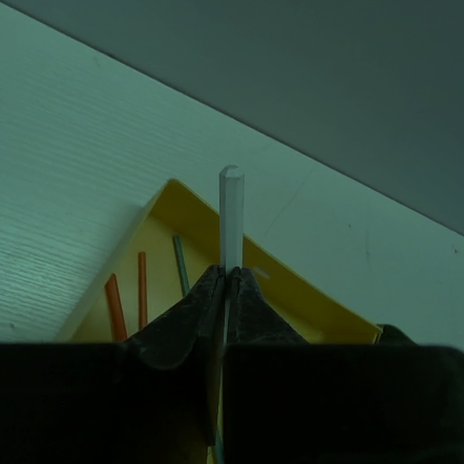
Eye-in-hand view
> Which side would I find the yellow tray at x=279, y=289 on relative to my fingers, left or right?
The yellow tray at x=279, y=289? right.
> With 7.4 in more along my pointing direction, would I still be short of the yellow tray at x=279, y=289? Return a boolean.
False
